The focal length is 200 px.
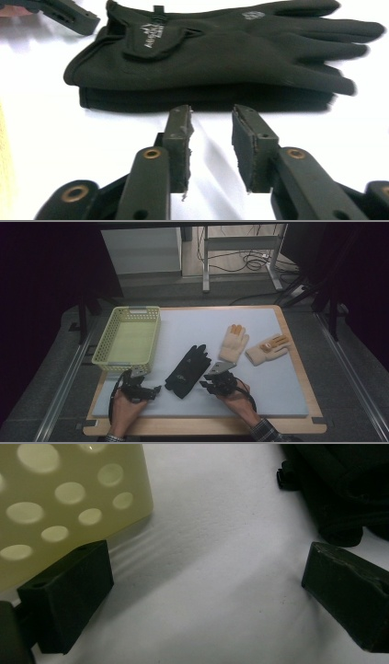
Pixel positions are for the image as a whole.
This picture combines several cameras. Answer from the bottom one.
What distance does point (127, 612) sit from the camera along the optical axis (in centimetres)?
8.9

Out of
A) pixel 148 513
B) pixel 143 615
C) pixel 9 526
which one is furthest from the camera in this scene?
pixel 148 513

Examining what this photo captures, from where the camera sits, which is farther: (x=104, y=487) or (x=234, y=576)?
(x=234, y=576)

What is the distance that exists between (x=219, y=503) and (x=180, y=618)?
6.7cm

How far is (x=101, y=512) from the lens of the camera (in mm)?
84

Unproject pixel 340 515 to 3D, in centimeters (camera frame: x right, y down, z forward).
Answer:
(7.0, -1.8, 9.5)

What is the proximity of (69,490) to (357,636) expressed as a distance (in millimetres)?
105

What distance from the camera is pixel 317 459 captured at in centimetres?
9.8

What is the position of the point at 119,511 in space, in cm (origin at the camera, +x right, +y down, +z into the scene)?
(-3.4, -1.9, 9.0)

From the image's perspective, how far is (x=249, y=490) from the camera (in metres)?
0.119

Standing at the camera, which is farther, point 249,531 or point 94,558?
point 249,531

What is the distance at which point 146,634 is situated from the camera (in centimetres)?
8.6

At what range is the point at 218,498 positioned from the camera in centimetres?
11.6

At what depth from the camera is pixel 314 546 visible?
7.7 centimetres

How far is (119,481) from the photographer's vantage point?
7.7 cm

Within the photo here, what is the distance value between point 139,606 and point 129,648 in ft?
0.058

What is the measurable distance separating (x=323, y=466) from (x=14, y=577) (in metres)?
0.147
